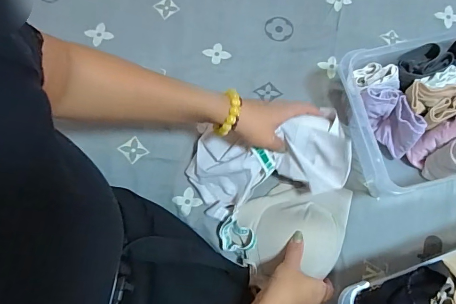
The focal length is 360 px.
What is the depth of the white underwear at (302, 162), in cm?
55.4
